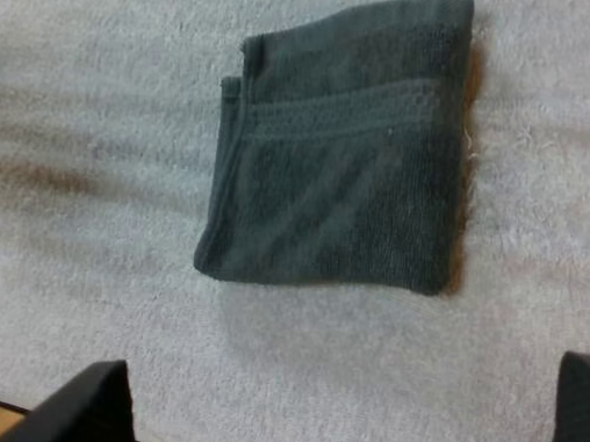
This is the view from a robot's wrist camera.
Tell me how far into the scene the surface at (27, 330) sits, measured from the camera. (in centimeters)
46.4
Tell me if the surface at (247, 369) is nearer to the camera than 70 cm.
yes
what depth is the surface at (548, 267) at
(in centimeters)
34.0
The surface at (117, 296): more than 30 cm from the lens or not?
yes
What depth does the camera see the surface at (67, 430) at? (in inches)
3.3
